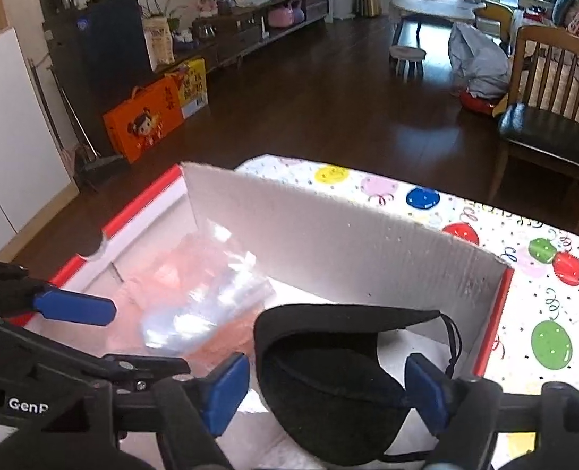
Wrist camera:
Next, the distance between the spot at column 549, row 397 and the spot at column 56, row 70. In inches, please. 95.5 in
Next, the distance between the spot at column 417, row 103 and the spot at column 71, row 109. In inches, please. 80.6 in
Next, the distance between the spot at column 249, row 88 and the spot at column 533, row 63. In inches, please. 73.4 in
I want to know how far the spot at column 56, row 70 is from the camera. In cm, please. 181.2 cm
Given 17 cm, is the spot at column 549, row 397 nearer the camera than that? yep
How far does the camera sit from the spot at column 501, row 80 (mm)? 1876 mm
